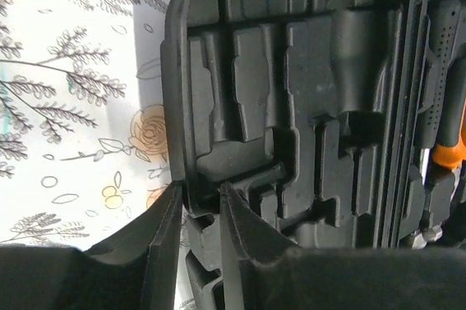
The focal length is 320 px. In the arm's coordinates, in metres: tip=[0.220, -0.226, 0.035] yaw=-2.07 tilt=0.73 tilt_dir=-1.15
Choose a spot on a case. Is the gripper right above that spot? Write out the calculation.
Case: at (308, 57)
Where the gripper would land: (199, 187)
Gap right in the picture ≈ 0.061 m
Gap up in the picture ≈ 0.057 m
Picture right, in the arm's axes = (cos(yaw), sin(yaw)) = (cos(-2.07), sin(-2.07)) = (-0.479, -0.878)
Picture up, in the arm's axes = (-sin(yaw), cos(yaw)) = (0.878, -0.479)
Move = gap right * picture right + gap up * picture up = 0.061 * (-0.479, -0.878) + 0.057 * (0.878, -0.479) = (0.021, -0.081) m
New position = tip + move = (0.220, -0.226) + (0.021, -0.081) = (0.241, -0.307) m
Length of the move = sqrt(0.021^2 + (-0.081)^2) = 0.084 m
Lined up (within 0.02 m)? 0.084 >= 0.02, so no
